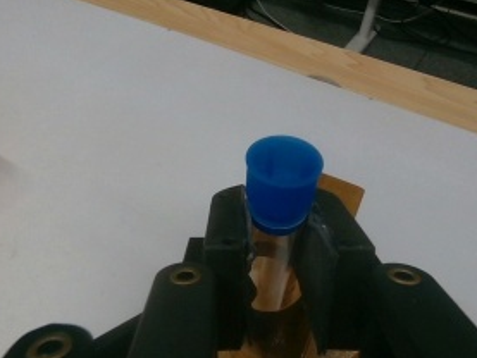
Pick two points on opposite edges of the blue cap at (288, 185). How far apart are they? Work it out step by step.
Actual span ~ 1.3 cm
Edge pixels: (247, 185), (315, 185)
Span in pixels = 315 - 247 = 68 px
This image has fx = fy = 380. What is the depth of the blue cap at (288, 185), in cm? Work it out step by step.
Distance from the camera = focal length * actual span / span in pixels = 380 * 1.3 / 68 = 7.3 cm
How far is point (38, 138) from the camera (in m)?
0.261
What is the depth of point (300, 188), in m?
0.070
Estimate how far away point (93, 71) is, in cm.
31.2
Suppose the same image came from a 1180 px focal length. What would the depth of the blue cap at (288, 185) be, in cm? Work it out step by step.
Distance from the camera = focal length * actual span / span in pixels = 1180 * 1.3 / 68 = 22.6 cm
